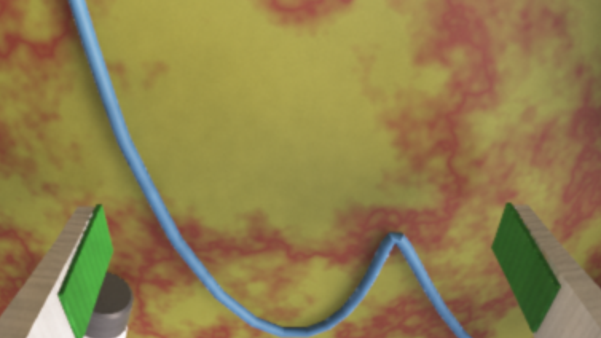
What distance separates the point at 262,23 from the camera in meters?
0.104

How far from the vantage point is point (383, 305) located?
0.514 ft

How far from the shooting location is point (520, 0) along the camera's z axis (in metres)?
0.104

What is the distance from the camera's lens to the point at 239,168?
0.408ft

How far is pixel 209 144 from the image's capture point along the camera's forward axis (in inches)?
4.72

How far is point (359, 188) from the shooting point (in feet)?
0.426

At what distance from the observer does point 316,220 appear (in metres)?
0.135

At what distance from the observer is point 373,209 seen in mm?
134
